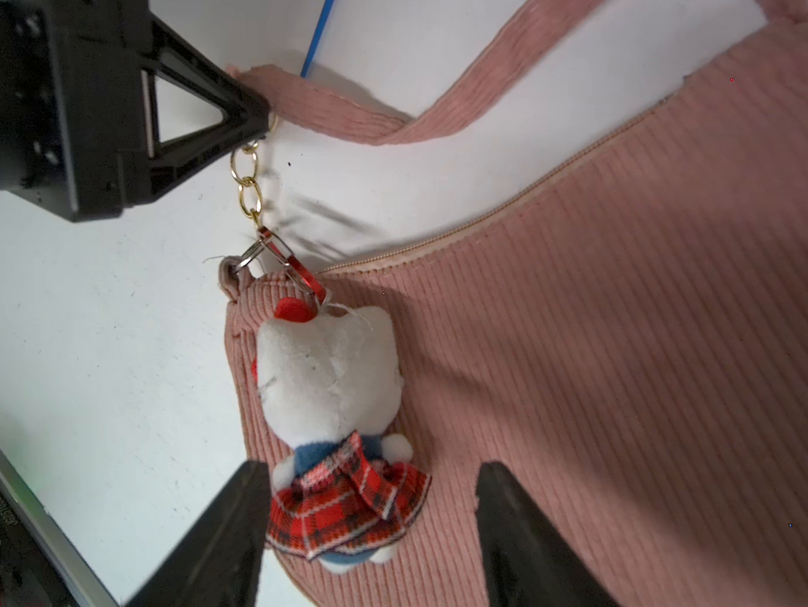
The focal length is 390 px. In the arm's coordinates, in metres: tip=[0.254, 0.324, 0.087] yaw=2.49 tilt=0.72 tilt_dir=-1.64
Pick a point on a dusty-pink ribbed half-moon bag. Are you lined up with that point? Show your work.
Dusty-pink ribbed half-moon bag: at (660, 339)
Spot straight below the gripper: (443, 415)
Gap right in the picture ≈ 0.073 m
Gap up in the picture ≈ 0.030 m
Picture right, in the arm's axes = (cos(yaw), sin(yaw)) = (cos(2.49), sin(2.49)) = (-0.795, 0.606)
Picture up, in the arm's axes = (-sin(yaw), cos(yaw)) = (-0.606, -0.795)
Move = gap right · picture right + gap up · picture up = 0.073 · (-0.795, 0.606) + 0.030 · (-0.606, -0.795) = (-0.076, 0.020) m
Target = tip + move = (0.254, 0.324) + (-0.076, 0.020) = (0.178, 0.344) m
Length of the move = √((-0.076)² + 0.020²) = 0.079 m
Lined up (within 0.02 m)? 0.079 ≥ 0.02, so no
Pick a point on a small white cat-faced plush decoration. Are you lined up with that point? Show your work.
Small white cat-faced plush decoration: at (351, 490)
Spot straight below the gripper: (443, 415)
Gap right in the picture ≈ -0.020 m
Gap up in the picture ≈ -0.017 m
Picture right, in the arm's axes = (cos(yaw), sin(yaw)) = (cos(2.49), sin(2.49)) = (-0.795, 0.606)
Picture up, in the arm's axes = (-sin(yaw), cos(yaw)) = (-0.606, -0.795)
Move = gap right · picture right + gap up · picture up = -0.020 · (-0.795, 0.606) + (-0.017) · (-0.606, -0.795) = (0.026, 0.001) m
Target = tip + move = (0.254, 0.324) + (0.026, 0.001) = (0.280, 0.325) m
Length of the move = √(0.026² + 0.001²) = 0.026 m
Lined up (within 0.02 m)? 0.026 ≥ 0.02, so no
